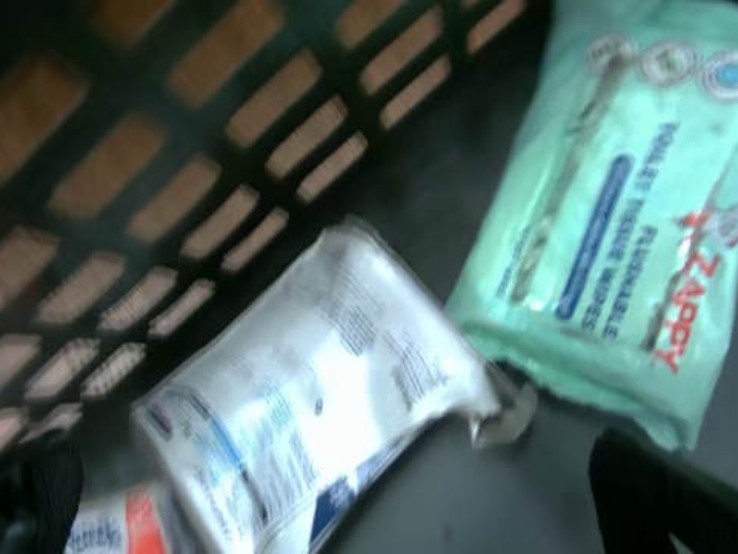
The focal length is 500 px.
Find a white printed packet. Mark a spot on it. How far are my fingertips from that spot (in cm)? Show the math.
Where the fingertips would meet: pixel (335, 454), depth ≈ 9.5 cm
White printed packet: pixel (325, 387), depth ≈ 14.8 cm
Ahead = object depth − fingertip depth = 14.8 − 9.5 = 5.3 cm
Right of the fingertips ≈ -0.3 cm
Down from the fingertips ≈ -0.2 cm
Total distance = √(ahead² + right² + down²) = √(5.3² + (-0.3)² + (-0.2)²) = 5.3 cm
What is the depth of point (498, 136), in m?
0.179
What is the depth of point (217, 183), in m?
0.138
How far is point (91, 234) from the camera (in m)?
0.122
